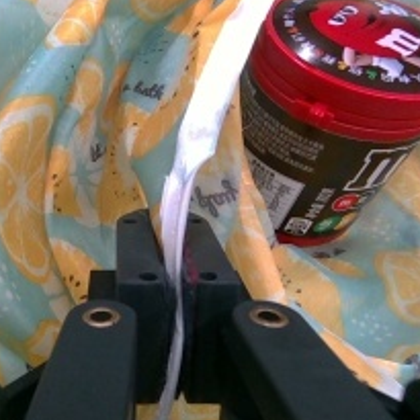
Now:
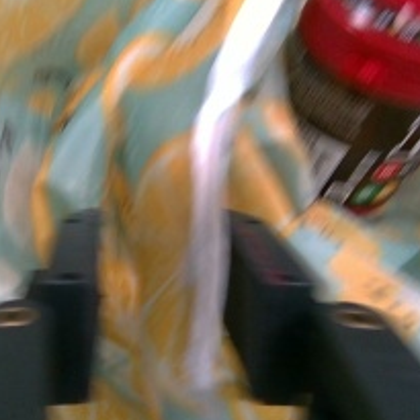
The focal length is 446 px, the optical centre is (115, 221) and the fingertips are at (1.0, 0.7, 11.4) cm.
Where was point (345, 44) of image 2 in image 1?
[294, 82]
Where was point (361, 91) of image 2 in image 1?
[313, 128]
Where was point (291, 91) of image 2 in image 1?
[244, 133]
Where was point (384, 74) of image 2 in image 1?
[335, 111]
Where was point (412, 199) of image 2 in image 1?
[373, 224]
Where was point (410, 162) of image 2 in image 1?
[367, 192]
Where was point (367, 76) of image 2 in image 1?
[318, 114]
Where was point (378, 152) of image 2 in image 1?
[333, 186]
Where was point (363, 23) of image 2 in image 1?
[310, 62]
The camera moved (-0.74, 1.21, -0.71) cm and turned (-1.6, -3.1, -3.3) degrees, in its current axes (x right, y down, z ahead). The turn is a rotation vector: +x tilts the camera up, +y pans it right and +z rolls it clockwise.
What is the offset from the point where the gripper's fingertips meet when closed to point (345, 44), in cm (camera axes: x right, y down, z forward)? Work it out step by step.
In image 1: (294, 82)
Lens distortion: small
Corrected for the turn = (294, 82) rotated by (1.6, 3.1, 3.3) degrees = (333, 76)
Disparity in y = 76 - 44 = 32 px
Pixels from centre = 76 - 221 = -145 px
Depth = (focal length * move down - pixels from centre * move ahead) / disparity = (446 * 1.21 - (-145) * (-0.71)) / 32 = (539.66 - 102.95) / 32 = 436.71 / 32 = 13.6 cm
Right of the camera = (x - centre x) * depth / focal length = (345 - 115) * 13.6 / 446 = 7.0 cm
Down from the camera = (y - centre y) * depth / focal length = (44 - 221) * 13.6 / 446 = -5.4 cm
From the fingertips = (right, down, depth) - fingertips = (7.0, -5.4, 13.6) - (1.0, 0.7, 11.4) = (6.0, -6.1, 2.2) cm
If I closed now, would that point be between the fingertips? no
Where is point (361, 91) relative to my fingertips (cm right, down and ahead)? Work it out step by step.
In image 1: (313, 128)
Lens distortion: small
Corrected for the turn = (313, 128) rotated by (1.6, 3.1, 3.3) degrees = (350, 125)
Disparity in y = 125 - 91 = 34 px
Pixels from centre = 125 - 221 = -96 px
Depth = (focal length * move down - pixels from centre * move ahead) / disparity = (446 * 1.21 - (-96) * (-0.71)) / 34 = (539.66 - 68.16) / 34 = 471.5 / 34 = 13.9 cm
Right of the camera = (x - centre x) * depth / focal length = (361 - 115) * 13.9 / 446 = 7.7 cm
Down from the camera = (y - centre y) * depth / focal length = (91 - 221) * 13.9 / 446 = -4.1 cm
From the fingertips = (right, down, depth) - fingertips = (7.7, -4.1, 13.9) - (1.0, 0.7, 11.4) = (6.7, -4.8, 2.5) cm
If I closed now, would that point be between the fingertips? no
